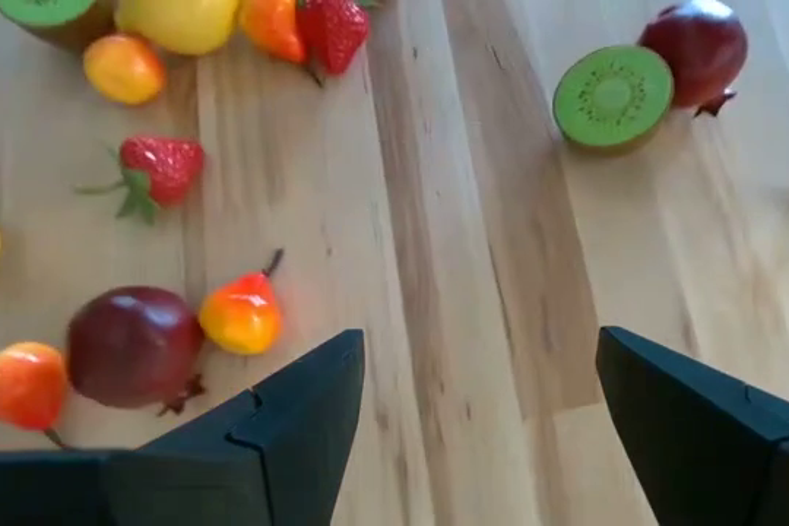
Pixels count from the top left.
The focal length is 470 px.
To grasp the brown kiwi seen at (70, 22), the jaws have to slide left.
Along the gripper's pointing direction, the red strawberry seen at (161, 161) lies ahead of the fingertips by 11 cm.
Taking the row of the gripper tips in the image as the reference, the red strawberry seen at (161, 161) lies above it.
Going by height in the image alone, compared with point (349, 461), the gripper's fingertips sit higher.
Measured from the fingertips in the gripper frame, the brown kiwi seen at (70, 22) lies 18 cm to the left, 8 cm up and 14 cm forward.
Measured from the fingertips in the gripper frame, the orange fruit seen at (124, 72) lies 16 cm to the left, 6 cm up and 14 cm forward.
